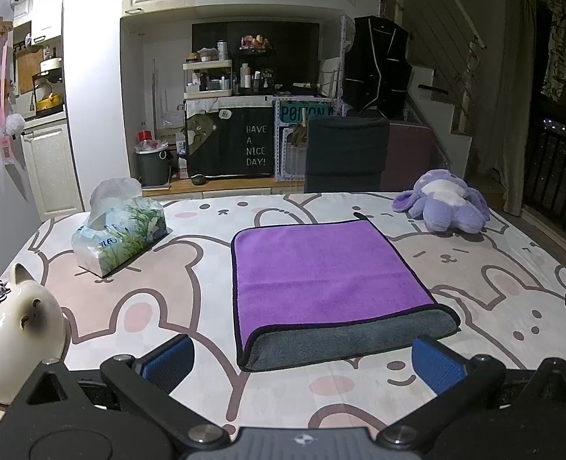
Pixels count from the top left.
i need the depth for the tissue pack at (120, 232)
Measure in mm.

522 mm

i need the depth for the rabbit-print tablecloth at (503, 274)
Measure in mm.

528 mm

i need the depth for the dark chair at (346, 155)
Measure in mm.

1422 mm

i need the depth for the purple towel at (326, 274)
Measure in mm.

523 mm

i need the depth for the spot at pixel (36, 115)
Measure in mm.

1865 mm

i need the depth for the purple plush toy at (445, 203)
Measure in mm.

651 mm

